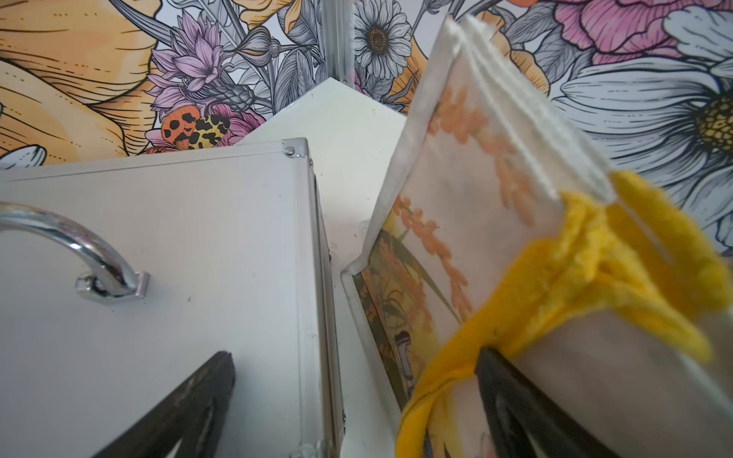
distance camera to the silver case seen at (178,237): 133 mm.
closest to lens, the spot at pixel (499,393) or the spot at pixel (116,204): The spot at pixel (499,393).
the spot at pixel (367,137) observed depth: 410 mm.
lens-to-spot at pixel (142,349) distance: 108 mm.
